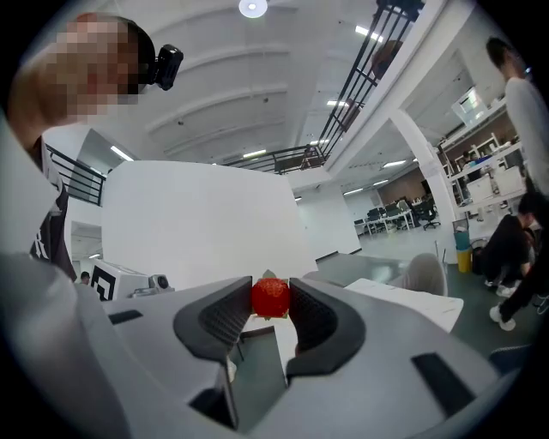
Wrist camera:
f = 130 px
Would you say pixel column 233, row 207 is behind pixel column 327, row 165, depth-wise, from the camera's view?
No.
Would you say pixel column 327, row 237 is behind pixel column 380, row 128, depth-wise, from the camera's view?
Yes.
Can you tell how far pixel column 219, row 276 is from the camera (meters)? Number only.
1.40
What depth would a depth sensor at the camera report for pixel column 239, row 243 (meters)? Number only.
1.52
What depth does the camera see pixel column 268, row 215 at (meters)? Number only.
1.65
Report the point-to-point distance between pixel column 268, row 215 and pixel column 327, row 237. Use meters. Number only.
3.59
